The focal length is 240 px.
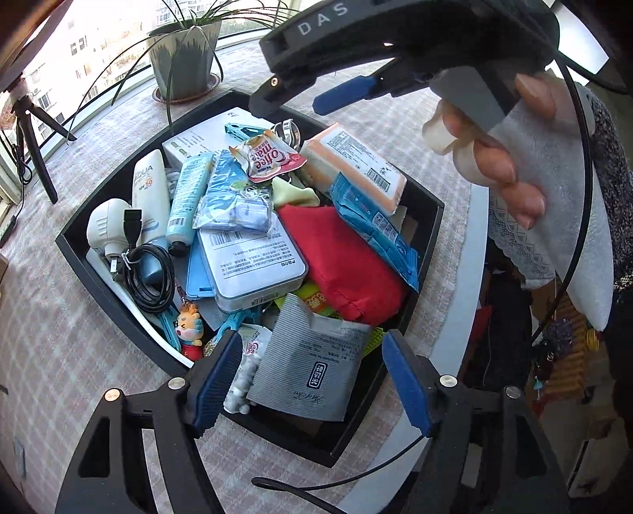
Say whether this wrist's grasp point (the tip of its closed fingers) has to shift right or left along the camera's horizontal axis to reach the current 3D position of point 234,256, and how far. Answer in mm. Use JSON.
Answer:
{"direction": "left", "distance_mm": 54}

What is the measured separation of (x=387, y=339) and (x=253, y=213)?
13.6 centimetres

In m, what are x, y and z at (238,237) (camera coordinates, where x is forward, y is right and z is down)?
(0.175, -0.054, -0.021)

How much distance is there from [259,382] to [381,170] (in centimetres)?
24.0

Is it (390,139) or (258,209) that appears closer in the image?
(258,209)

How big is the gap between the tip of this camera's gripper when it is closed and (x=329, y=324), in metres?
0.031

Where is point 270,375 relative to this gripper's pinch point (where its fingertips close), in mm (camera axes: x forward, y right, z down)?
(13, -26, 35)

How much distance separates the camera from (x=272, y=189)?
0.671ft

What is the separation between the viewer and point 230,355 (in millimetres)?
95

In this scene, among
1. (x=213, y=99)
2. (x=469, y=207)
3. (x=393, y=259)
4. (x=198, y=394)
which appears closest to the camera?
(x=198, y=394)

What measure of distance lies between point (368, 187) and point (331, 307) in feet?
0.410

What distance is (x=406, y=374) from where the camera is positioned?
0.081 m

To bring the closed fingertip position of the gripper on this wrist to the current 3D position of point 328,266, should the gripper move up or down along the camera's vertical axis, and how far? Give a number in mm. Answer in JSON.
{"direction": "up", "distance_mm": 34}

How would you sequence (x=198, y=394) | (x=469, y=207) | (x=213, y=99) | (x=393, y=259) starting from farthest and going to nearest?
(x=469, y=207) > (x=213, y=99) > (x=393, y=259) > (x=198, y=394)

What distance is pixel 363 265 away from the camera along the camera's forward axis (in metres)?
0.194

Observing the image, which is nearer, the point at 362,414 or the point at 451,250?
the point at 362,414

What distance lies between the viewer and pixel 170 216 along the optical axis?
184 millimetres

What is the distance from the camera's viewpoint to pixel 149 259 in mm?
177

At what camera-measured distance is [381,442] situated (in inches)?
7.74

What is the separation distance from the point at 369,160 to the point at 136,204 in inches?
9.71

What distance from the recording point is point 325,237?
0.627 feet

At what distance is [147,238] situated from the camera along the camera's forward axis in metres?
0.179

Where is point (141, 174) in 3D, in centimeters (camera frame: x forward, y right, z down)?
(19.5, -17.5, -9.4)

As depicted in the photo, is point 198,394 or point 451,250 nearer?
point 198,394

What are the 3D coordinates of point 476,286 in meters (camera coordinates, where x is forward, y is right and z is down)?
(0.311, 0.250, 0.033)

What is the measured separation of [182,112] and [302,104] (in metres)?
0.209

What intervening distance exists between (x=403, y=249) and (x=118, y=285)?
0.283 m
